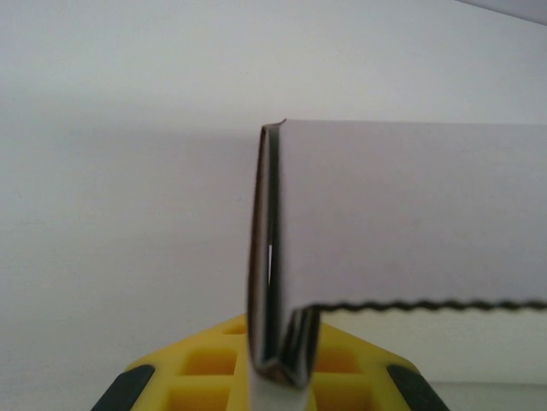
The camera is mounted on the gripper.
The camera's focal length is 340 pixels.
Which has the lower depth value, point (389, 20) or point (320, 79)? Point (320, 79)
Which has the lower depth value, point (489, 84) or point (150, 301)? Point (150, 301)
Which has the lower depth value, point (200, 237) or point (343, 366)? Point (343, 366)
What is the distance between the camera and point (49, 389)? 6 inches
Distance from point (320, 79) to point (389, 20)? 7 inches
